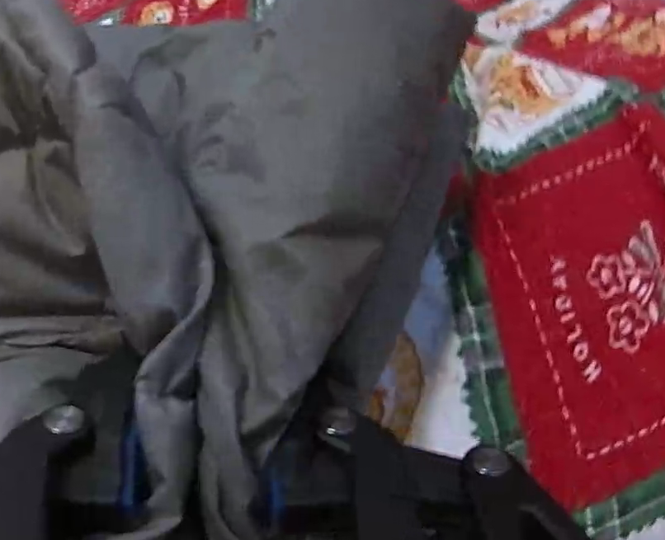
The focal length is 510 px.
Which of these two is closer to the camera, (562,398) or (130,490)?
(130,490)

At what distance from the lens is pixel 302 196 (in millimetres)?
97

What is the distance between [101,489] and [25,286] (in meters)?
0.081

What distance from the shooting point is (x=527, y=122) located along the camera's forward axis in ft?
0.537

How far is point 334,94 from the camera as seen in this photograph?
0.327 ft

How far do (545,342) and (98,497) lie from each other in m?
0.116

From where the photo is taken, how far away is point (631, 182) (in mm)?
142

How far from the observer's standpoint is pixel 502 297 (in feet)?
0.464

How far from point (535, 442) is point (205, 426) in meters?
0.086

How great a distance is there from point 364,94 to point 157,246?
0.052 meters

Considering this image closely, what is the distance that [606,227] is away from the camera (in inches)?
5.50

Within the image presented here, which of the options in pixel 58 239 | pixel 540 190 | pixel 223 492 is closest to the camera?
pixel 223 492

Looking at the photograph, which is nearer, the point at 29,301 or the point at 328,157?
the point at 328,157

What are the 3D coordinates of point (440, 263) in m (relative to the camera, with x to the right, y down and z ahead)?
(0.033, -0.001, 0.151)

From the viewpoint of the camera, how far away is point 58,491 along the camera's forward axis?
0.206ft

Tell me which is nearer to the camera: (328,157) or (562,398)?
(328,157)

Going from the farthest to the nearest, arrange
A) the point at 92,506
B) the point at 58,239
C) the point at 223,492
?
the point at 58,239 → the point at 223,492 → the point at 92,506

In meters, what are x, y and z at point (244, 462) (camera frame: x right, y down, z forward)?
(-0.014, 0.035, 0.085)

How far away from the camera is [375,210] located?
0.339ft

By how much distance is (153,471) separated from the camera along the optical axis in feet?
0.263

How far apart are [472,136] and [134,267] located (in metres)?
0.123

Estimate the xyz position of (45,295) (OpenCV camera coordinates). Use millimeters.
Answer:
(-78, 9, 123)

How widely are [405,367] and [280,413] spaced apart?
2.37 inches
